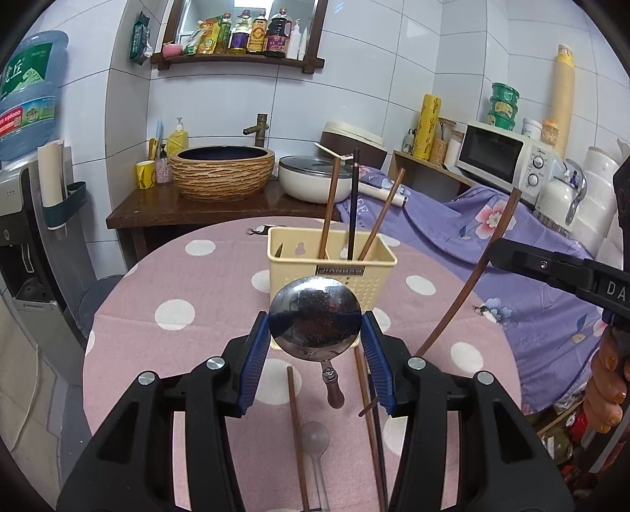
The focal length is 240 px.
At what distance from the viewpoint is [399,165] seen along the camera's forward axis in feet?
4.213

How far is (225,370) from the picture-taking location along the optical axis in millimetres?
73

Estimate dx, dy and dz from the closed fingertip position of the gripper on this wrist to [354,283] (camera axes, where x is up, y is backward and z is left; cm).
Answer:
(0.2, -13.6, -4.4)

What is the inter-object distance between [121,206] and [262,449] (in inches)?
33.44

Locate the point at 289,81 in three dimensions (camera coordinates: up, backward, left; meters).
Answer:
(0.787, -0.899, 0.118)

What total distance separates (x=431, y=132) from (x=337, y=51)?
62.4cm

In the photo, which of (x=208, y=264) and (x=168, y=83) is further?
(x=168, y=83)

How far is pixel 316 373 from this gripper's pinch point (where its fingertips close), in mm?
205

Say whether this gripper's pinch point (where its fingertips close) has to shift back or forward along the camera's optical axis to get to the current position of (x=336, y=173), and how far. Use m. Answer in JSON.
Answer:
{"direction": "forward", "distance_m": 0.143}

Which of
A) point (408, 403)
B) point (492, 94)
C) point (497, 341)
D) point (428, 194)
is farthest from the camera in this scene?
point (428, 194)

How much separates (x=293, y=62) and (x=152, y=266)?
952 millimetres

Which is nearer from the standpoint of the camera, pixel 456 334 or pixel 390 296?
pixel 456 334

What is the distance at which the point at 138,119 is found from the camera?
0.679m

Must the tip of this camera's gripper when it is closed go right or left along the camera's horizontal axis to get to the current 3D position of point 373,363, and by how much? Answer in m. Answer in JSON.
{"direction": "right", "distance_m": 0.025}

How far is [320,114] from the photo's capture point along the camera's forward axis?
3.385 feet

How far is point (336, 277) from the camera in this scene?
258 mm

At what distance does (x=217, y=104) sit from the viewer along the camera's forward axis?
0.863 meters

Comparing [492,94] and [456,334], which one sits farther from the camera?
[492,94]

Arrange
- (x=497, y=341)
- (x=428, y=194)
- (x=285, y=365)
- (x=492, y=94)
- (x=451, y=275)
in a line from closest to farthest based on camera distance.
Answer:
1. (x=285, y=365)
2. (x=497, y=341)
3. (x=451, y=275)
4. (x=492, y=94)
5. (x=428, y=194)

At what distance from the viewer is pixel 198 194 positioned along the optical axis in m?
0.688

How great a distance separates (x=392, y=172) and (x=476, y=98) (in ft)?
2.216

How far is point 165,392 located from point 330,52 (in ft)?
4.230

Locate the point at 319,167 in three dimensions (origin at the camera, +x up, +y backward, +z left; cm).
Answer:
(29.0, -77.5, -1.5)

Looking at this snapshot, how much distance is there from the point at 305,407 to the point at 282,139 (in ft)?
3.581

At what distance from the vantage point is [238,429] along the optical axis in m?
0.209

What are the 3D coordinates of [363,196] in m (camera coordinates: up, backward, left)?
(0.202, -0.826, -0.170)

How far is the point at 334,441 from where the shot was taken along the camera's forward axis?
0.214 metres
